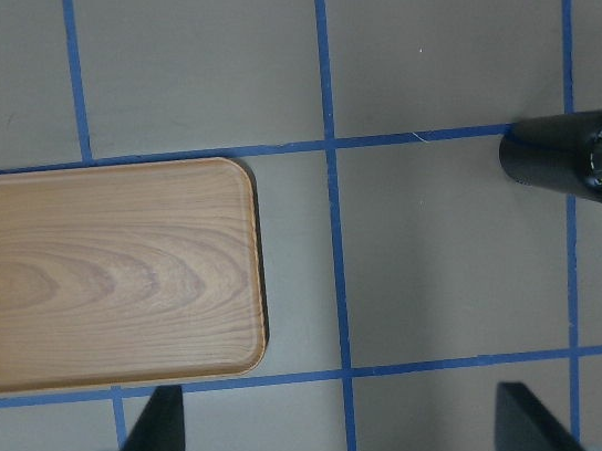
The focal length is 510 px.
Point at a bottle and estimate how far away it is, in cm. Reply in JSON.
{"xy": [587, 155], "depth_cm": 37.0}
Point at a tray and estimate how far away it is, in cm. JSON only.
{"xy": [95, 276], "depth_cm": 52.3}
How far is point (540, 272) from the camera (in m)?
0.536
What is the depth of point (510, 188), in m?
0.526
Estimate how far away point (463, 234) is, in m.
0.530
